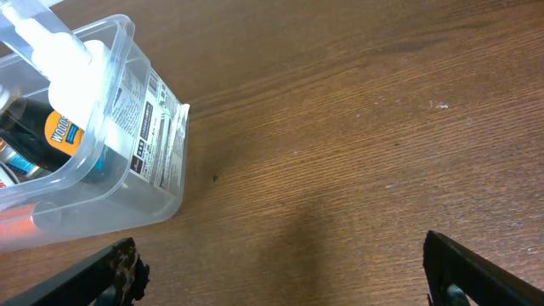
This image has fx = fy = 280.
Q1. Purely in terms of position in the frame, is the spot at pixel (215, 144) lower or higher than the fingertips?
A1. Higher.

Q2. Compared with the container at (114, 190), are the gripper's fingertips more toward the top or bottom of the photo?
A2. Bottom.

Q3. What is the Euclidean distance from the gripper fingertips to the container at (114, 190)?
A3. 11.2 centimeters.

